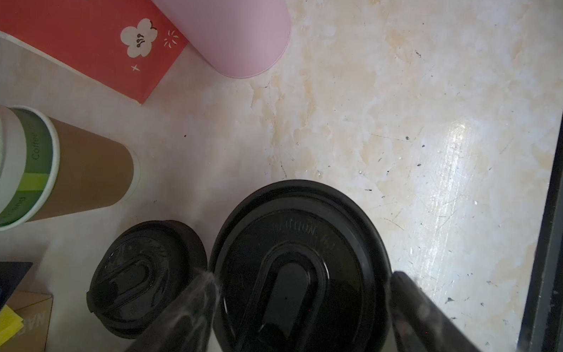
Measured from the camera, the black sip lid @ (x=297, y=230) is 0.10m away.
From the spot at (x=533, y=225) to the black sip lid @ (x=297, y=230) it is 0.23m.
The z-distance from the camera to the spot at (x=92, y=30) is 0.19m.
